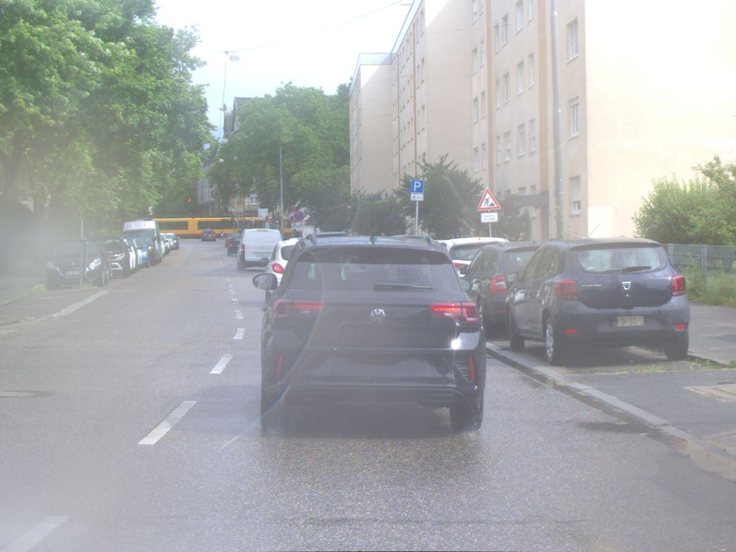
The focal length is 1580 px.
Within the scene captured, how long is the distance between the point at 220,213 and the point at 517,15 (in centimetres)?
6569

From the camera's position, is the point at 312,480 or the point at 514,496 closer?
the point at 514,496

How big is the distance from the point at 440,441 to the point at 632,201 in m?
43.0

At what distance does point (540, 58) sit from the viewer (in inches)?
2652

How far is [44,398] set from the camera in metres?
14.5

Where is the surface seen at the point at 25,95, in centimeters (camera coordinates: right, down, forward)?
(-760, -397, 3507)

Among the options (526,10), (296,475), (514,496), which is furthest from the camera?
(526,10)

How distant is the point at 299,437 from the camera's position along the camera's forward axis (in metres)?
11.6

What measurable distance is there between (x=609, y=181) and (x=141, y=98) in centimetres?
1759

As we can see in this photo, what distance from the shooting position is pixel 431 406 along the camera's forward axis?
38.0ft

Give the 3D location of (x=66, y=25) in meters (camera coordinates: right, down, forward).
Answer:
(-6.94, -5.75, 36.40)

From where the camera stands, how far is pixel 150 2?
202 feet

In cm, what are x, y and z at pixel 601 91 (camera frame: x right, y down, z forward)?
(794, -622, 5350)

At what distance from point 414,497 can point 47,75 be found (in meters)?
27.3

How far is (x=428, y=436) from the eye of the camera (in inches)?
476

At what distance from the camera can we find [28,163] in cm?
6400

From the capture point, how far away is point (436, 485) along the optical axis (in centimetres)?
977

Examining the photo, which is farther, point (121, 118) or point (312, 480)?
point (121, 118)

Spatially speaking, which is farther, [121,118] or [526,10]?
[526,10]

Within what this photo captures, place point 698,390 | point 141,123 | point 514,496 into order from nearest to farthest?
1. point 514,496
2. point 698,390
3. point 141,123

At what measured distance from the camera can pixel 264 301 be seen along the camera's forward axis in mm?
11505

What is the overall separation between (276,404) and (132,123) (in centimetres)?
4824

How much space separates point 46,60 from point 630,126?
24.6 meters
